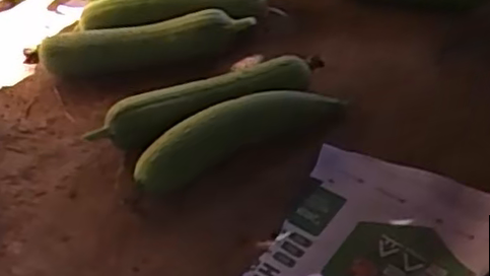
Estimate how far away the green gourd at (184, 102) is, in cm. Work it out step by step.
Edges: (87, 139), (322, 61)
Actual size: about 25.2 cm
Apparent size = sqrt((322 - 87)^2 + (139 - 61)^2) = 248 px
Focal length: about 650 px
Depth = focal length * actual size / apparent size = 650 * 25.2 / 248 = 66.0 cm
